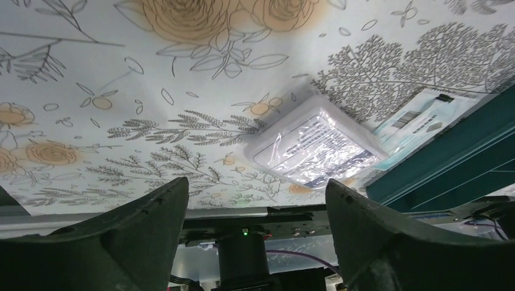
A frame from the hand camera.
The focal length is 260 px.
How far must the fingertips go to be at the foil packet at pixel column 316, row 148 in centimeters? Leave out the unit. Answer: 5.2
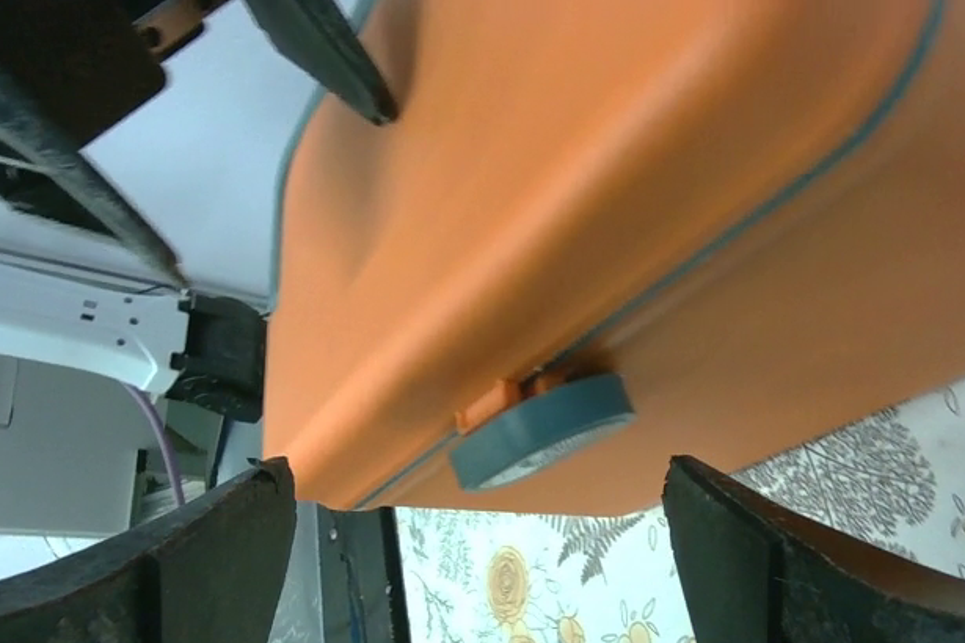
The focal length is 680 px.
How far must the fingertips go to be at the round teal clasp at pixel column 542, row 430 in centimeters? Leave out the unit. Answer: 2.1
